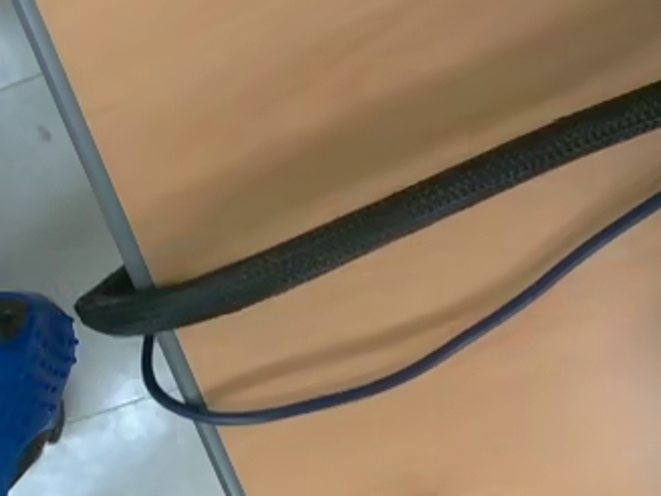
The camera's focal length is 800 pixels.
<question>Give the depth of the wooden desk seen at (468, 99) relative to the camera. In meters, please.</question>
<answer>about 0.277 m</answer>
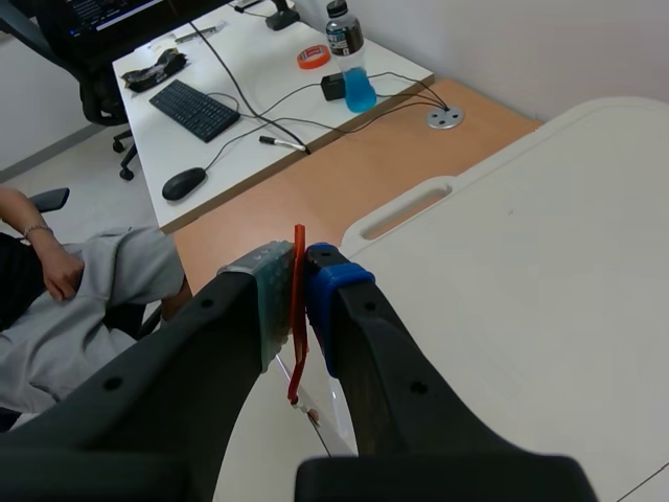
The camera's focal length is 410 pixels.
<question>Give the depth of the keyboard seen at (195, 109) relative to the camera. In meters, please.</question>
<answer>about 1.111 m</answer>
